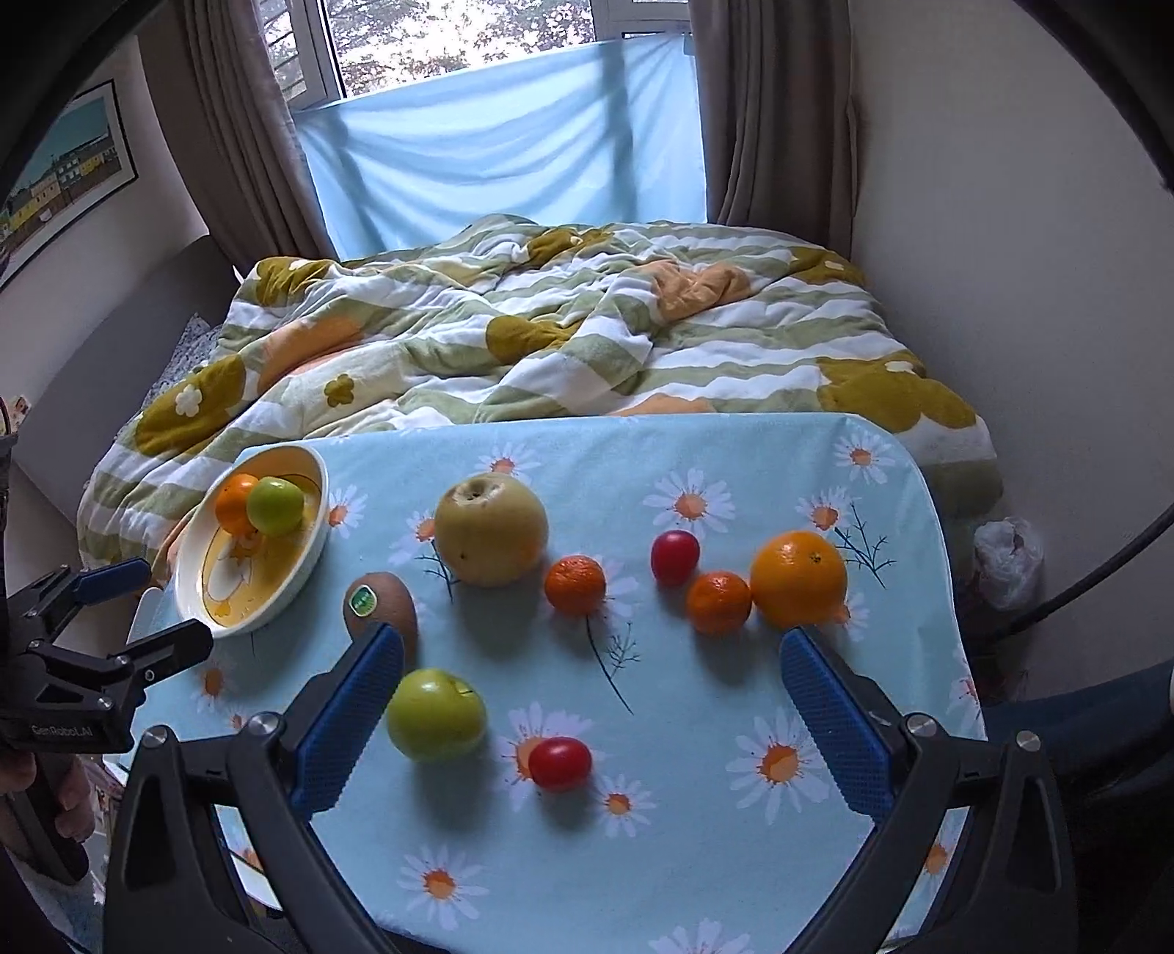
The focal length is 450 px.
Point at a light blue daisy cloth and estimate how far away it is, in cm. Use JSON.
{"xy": [734, 734], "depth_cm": 21.4}
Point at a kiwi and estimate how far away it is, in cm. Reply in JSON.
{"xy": [382, 606], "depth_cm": 25.0}
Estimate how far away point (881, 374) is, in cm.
48.6
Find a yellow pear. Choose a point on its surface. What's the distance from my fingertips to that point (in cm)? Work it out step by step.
Where the fingertips would meet: pixel (591, 625), depth ≈ 12.9 cm
Yellow pear: pixel (490, 540), depth ≈ 25.0 cm
Ahead = object depth - fingertip depth = 25.0 - 12.9 = 12.1 cm
Right of the fingertips ≈ -5.6 cm
Down from the fingertips ≈ -1.4 cm
Straight-line distance = sqrt(ahead^2 + right^2 + down^2) = sqrt(12.1^2 + (-5.6)^2 + (-1.4)^2) = 13.4 cm
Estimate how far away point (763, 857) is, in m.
0.17
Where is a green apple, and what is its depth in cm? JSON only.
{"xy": [437, 714], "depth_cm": 19.4}
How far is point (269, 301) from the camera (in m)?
0.86
